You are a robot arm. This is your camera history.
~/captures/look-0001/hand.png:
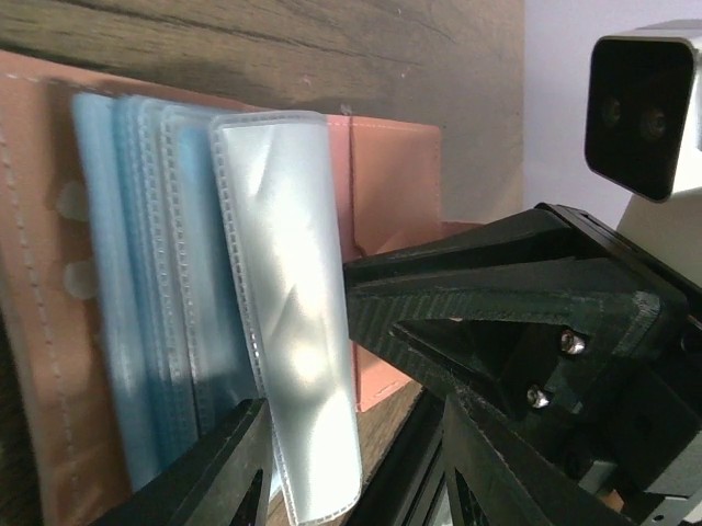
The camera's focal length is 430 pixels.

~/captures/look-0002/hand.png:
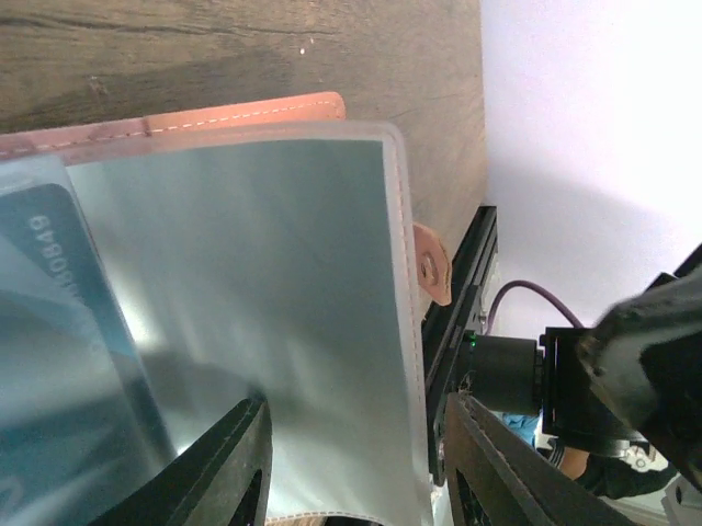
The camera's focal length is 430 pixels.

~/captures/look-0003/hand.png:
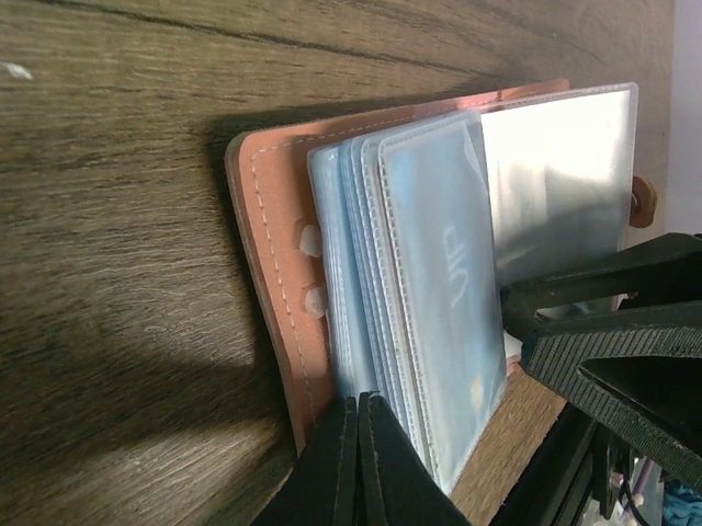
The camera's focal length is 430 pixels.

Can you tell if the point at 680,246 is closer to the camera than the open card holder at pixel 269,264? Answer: No.
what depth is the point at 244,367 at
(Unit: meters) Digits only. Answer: 0.083
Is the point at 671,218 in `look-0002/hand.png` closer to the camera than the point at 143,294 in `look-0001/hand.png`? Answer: No.
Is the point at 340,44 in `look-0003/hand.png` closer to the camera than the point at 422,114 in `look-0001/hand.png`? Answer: Yes.
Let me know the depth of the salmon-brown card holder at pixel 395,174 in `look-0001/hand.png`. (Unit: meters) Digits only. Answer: 0.164
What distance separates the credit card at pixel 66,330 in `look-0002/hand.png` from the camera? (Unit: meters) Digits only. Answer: 0.065
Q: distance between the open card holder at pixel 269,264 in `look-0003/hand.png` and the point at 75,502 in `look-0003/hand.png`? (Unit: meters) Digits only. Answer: 0.046
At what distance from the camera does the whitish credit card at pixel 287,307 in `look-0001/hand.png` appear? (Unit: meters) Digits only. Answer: 0.091
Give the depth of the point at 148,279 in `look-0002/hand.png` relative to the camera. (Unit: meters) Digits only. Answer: 0.081
